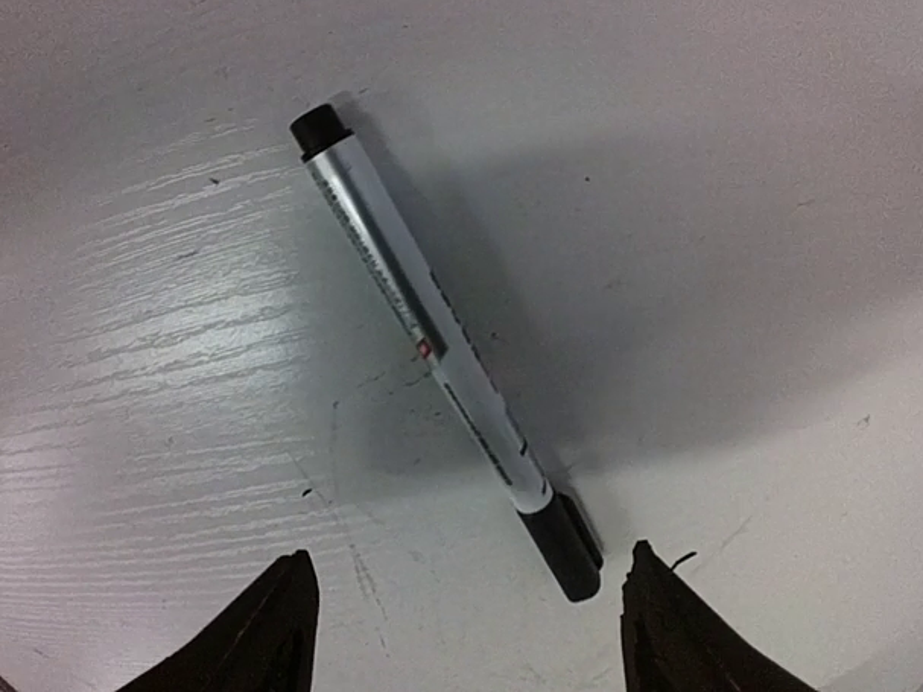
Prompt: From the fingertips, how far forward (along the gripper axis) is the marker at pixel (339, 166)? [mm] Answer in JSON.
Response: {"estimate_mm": 30}

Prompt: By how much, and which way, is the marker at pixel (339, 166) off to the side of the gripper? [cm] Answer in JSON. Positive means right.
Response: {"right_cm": -2.5}

